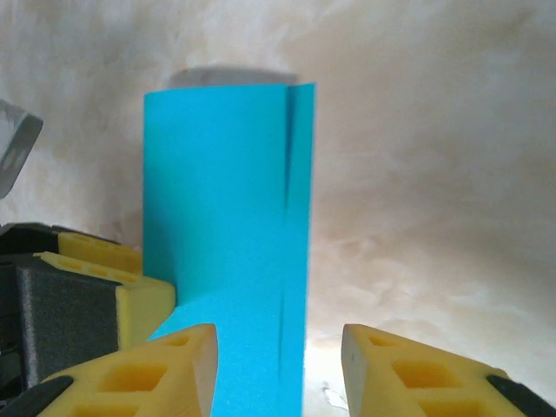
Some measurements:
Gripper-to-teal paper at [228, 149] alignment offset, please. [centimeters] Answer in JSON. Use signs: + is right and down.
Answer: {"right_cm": -2.4, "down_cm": -2.8}
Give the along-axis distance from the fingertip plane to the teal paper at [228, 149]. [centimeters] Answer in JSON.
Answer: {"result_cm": 9.3}
